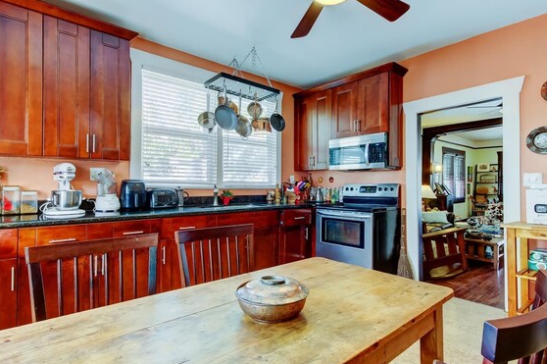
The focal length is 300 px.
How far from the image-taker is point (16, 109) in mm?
2086

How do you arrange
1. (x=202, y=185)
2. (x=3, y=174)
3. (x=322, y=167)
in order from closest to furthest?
(x=3, y=174), (x=202, y=185), (x=322, y=167)

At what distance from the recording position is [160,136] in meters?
3.10

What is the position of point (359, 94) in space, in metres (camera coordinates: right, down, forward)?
(1.01, -1.04, 3.57)

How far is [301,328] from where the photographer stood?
90 cm

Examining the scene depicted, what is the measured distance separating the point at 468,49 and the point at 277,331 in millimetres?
3379

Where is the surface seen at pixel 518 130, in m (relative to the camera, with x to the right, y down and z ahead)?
(2.14, -0.46, 2.71)

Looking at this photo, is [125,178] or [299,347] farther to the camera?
[125,178]

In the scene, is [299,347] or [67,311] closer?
[299,347]

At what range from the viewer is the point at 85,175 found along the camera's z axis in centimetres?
265

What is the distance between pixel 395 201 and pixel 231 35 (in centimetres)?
252

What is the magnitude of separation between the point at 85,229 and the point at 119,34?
66.8 inches

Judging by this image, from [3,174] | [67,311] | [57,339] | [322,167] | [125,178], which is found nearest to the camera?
[57,339]

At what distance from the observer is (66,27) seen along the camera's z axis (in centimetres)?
227

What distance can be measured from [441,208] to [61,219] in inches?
261

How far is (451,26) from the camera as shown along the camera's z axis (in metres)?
2.79

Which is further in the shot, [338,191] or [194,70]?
[338,191]

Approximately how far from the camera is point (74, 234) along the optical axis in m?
1.98

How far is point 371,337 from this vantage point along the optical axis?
86cm

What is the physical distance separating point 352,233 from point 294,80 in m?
2.28

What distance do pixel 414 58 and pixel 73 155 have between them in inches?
141

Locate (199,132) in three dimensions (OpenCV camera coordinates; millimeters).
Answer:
(-853, -565, 3384)

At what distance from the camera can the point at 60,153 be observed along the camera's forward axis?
2276 mm
